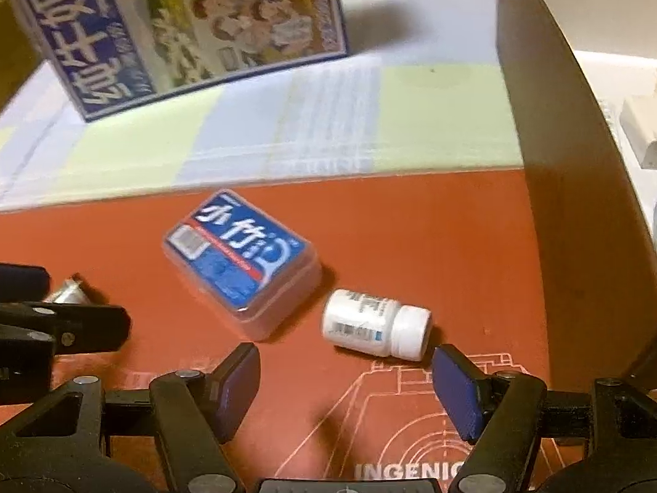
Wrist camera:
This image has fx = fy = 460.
**Question:** Width of the small white bottle please.
**Answer:** approx. 27 millimetres

**Question:** Checking: how far is the blue label near 229,243 from my camera right now?
**Answer:** approx. 240 millimetres

**Question:** how long is the thing, the small white bottle
**Answer:** approx. 49 millimetres

**Question:** Check whether the blue label near 229,243 measures more than 20 millimetres from side to side. Answer yes or no.
**Answer:** yes

